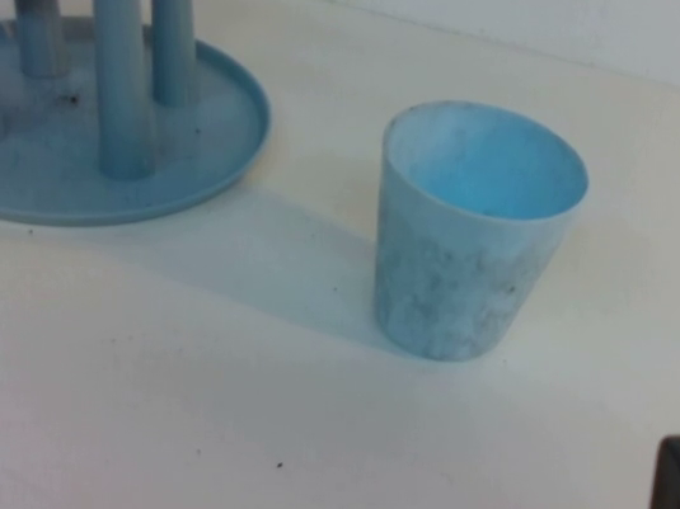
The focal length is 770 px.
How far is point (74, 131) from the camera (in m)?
0.394
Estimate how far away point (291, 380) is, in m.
0.308
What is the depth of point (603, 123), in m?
0.516
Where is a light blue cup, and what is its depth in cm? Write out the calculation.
Pixel: (484, 187)
Opposite edges: (470, 358), (490, 106)
Size in pixels = sqrt((490 - 470)^2 + (358 - 106)^2) = 253 px
Actual size ≈ 10.6 cm
Depth = focal length * actual size / size in pixels = 770 * 10.6 / 253 = 32.3 cm
